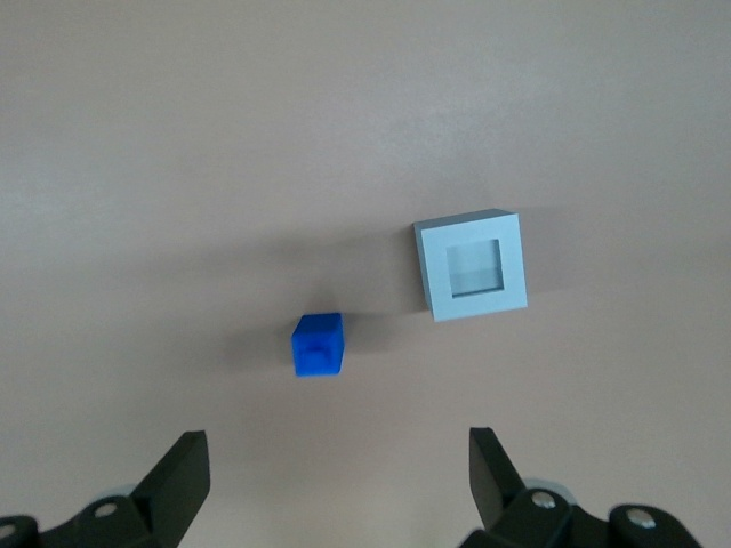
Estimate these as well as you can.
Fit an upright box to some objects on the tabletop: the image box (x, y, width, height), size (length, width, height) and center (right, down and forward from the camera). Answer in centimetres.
blue cube: [291, 313, 54, 64]; [5.1, 4.8, 7.9]; [-4.7, 7.0, 47.2] cm

